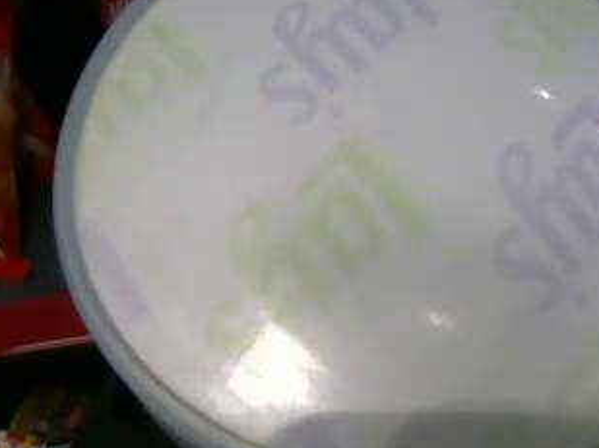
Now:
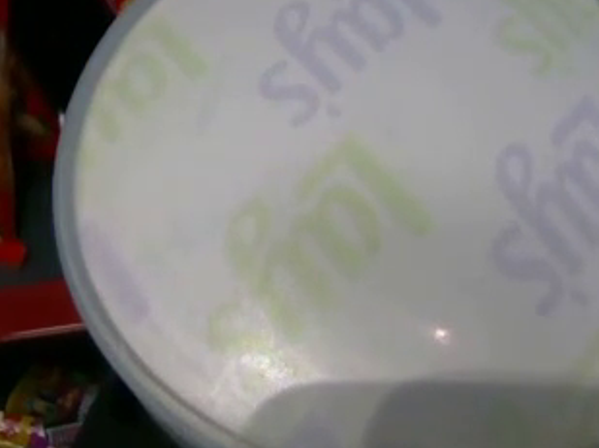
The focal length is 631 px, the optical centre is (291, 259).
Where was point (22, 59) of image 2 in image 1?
[26, 83]
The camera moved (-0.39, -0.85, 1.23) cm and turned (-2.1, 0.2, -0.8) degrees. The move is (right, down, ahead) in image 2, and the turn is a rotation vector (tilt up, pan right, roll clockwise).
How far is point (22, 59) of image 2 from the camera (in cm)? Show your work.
Same point in image 1: (26, 83)
Lens distortion: small
Corrected for the turn = (26, 83) rotated by (2.1, -0.2, 0.8) degrees = (23, 54)
Shift in y = 54 - 59 = -5 px, too small to triangulate
Estimated depth: about 59.7 cm
